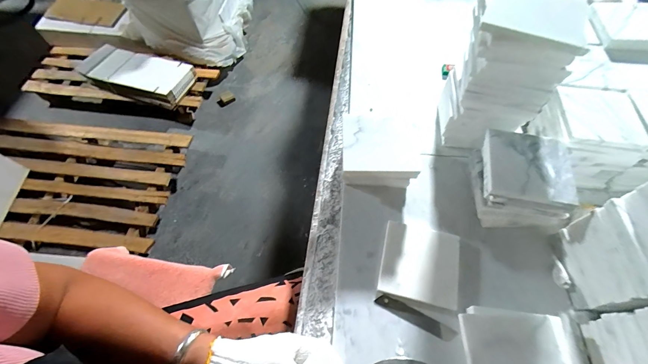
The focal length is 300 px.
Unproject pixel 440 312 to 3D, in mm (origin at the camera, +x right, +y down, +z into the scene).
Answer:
(148, 167, 382)

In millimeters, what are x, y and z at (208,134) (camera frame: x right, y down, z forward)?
(-531, -219, 1382)

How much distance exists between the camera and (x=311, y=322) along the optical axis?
15.52 inches

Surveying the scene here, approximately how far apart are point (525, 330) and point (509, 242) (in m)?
0.130

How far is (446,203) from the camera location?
0.455 meters

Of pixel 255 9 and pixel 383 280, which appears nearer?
pixel 383 280

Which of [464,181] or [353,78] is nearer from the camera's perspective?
[464,181]

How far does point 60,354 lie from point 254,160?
1203 mm

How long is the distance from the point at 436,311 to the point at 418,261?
2.56 inches

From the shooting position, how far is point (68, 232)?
1040 millimetres

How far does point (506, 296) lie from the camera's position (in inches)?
15.28

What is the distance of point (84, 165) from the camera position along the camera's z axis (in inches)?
45.54

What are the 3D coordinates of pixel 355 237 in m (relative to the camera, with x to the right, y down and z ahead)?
(0.047, 0.081, 0.440)

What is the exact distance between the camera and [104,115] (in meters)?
1.329

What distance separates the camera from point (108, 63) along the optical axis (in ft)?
3.982

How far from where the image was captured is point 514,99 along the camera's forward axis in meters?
0.399

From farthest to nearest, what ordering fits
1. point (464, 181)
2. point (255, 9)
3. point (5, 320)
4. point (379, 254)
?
point (255, 9), point (464, 181), point (379, 254), point (5, 320)

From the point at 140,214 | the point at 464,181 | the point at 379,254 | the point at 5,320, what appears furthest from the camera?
the point at 140,214

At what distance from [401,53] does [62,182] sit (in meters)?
1.250

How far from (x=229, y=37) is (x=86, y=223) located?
0.972 metres

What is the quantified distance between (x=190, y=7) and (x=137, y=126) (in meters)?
0.580

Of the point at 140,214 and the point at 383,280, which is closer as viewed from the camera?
the point at 383,280

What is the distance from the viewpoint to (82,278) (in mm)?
332
